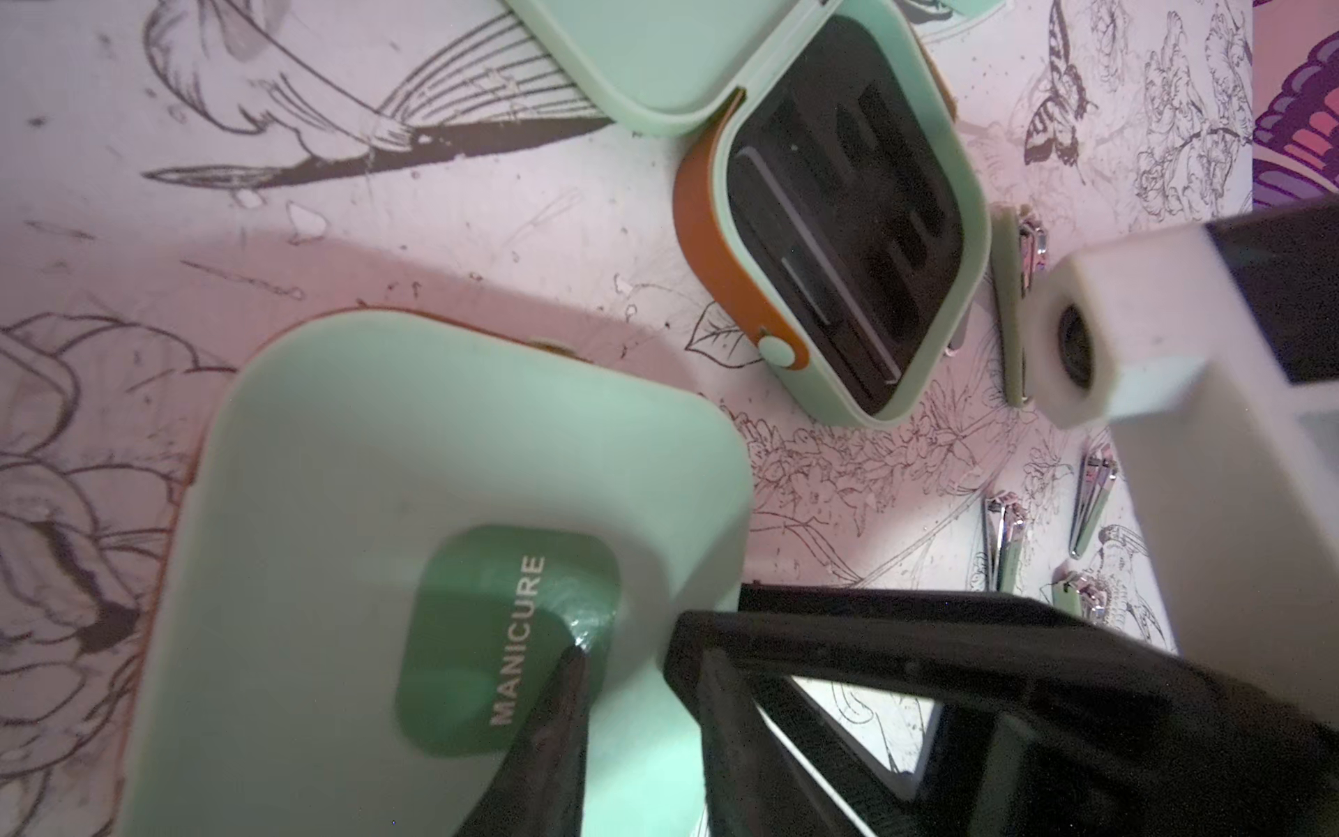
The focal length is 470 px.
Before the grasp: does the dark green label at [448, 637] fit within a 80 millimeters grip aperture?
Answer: yes
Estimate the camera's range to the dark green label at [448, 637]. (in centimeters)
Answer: approx. 8 centimeters
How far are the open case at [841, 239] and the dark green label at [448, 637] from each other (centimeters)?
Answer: approx. 15 centimeters
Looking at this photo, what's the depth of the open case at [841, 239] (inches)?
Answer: approx. 6 inches
